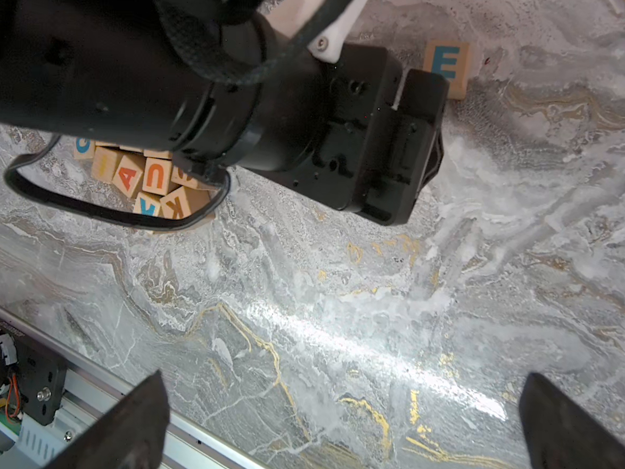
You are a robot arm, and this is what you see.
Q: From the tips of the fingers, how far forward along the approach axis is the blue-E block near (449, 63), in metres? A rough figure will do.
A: That'd be 0.19 m.
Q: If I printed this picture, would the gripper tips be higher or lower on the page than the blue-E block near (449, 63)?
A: The gripper tips are lower in the picture.
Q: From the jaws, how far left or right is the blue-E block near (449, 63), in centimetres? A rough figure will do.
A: 7 cm right, more or less.
